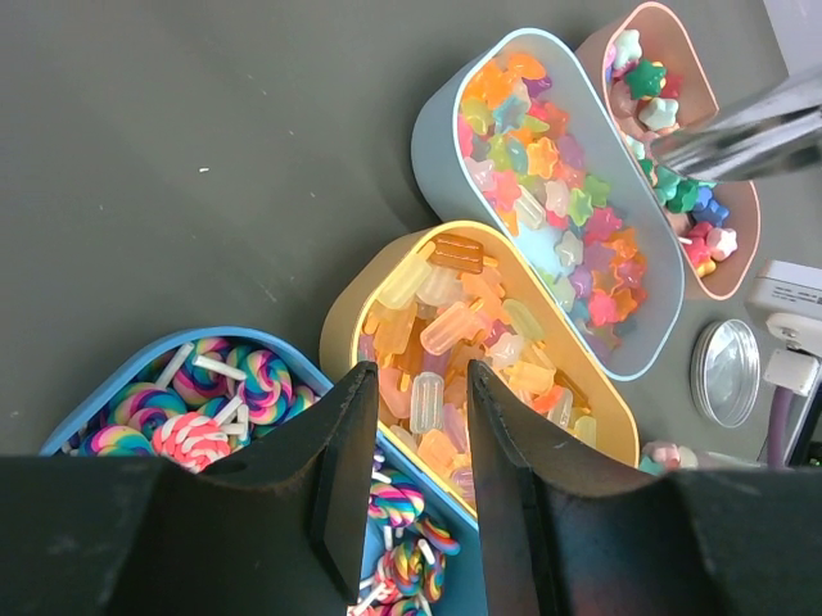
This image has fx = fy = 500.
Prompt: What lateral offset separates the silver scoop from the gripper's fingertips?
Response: Right: 0.142 m.

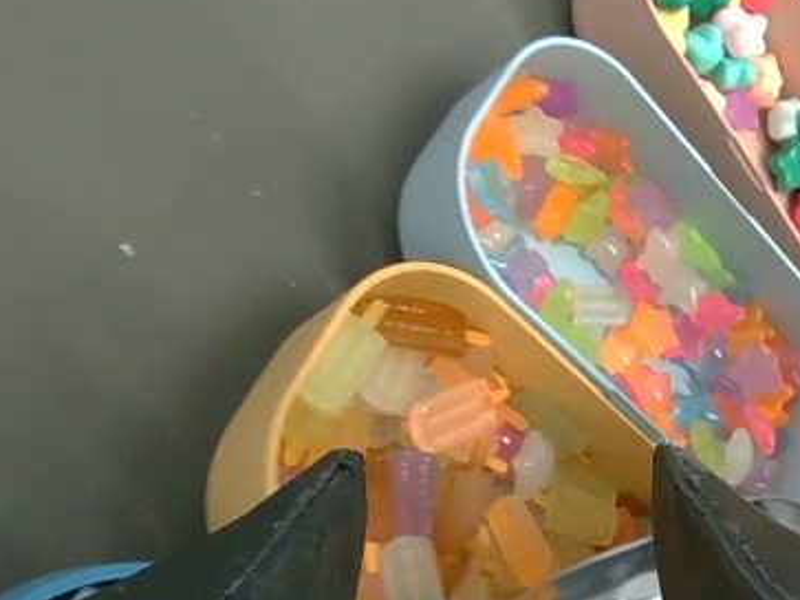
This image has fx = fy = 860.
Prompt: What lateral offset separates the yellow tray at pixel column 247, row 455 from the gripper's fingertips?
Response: Left: 0.062 m.

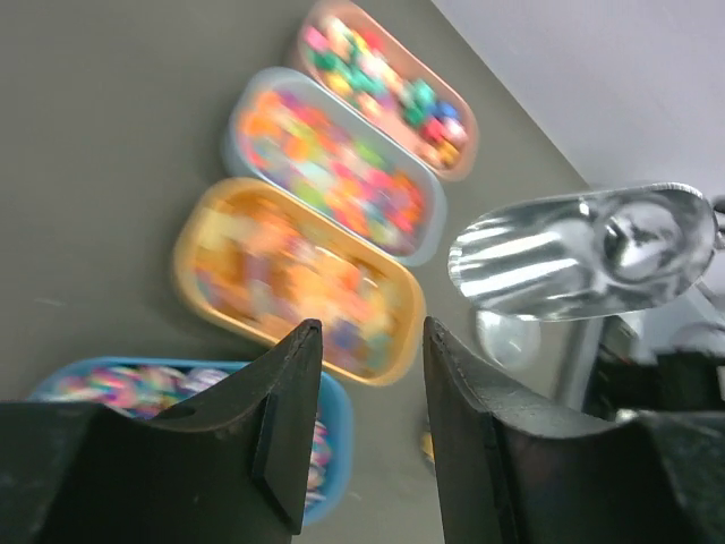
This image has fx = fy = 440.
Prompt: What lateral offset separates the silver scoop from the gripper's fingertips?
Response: Right: 0.108 m.

